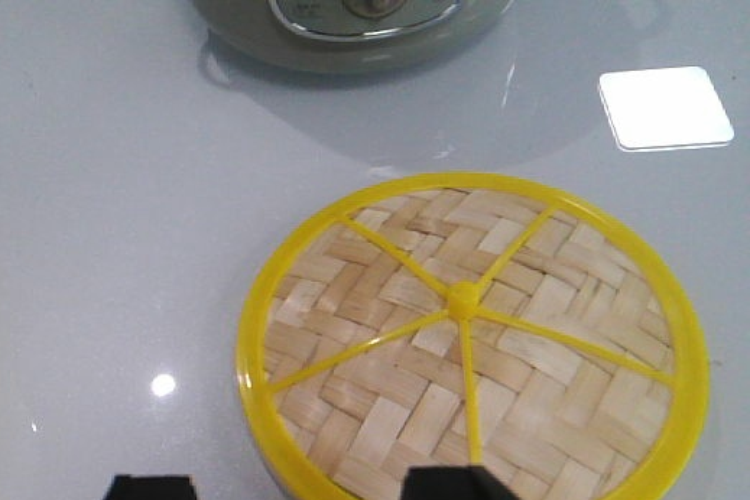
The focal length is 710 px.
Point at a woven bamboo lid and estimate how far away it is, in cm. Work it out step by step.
Pixel: (447, 318)
Opposite edges: (237, 372), (704, 352)
Size in pixels = sqrt((704 - 237)^2 + (372 - 352)^2) = 467 px
Physical size ≈ 21.6 cm
Distance = focal length * physical size / size in pixels = 710 * 21.6 / 467 = 32.8 cm
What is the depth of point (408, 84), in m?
0.48
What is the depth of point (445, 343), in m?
0.32
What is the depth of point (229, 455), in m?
0.34
